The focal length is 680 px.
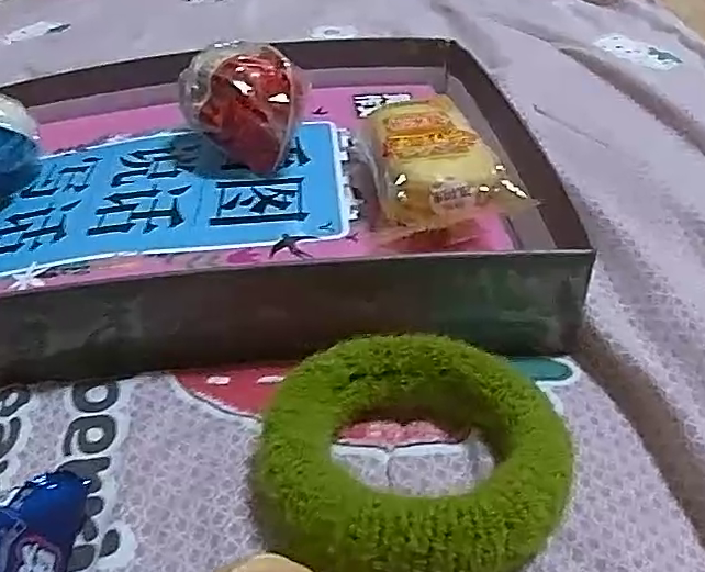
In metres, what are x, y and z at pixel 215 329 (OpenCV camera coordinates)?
(-0.040, 0.013, 0.198)

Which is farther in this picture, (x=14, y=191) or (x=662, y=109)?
(x=662, y=109)

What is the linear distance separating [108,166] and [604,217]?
22.7 centimetres

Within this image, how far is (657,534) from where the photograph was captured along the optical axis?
0.458ft

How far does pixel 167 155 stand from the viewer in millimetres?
320

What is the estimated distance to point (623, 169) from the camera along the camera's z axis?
29.8cm

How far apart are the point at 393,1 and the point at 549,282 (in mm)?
413

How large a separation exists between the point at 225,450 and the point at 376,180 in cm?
13.3

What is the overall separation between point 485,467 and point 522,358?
55 millimetres

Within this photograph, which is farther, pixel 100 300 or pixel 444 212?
pixel 444 212

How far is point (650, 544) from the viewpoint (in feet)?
0.449

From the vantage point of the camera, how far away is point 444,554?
0.375 feet

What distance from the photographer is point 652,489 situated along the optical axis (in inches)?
6.01

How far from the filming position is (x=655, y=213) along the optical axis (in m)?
0.266

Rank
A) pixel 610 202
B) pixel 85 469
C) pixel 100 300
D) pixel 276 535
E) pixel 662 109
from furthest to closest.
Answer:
pixel 662 109 > pixel 610 202 > pixel 100 300 > pixel 85 469 > pixel 276 535

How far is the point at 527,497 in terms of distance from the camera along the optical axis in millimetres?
126

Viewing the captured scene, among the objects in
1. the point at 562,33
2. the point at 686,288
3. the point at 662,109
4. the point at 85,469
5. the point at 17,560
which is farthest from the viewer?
the point at 562,33

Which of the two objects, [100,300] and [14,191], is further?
[14,191]

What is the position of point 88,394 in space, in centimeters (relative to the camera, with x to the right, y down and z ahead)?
(-8.1, 3.1, 19.4)

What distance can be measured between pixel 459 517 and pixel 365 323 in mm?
87

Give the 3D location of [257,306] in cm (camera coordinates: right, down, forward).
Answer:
(-2.7, 0.6, 19.4)

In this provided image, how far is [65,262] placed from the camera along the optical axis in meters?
0.248

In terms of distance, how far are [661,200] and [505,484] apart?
0.650ft
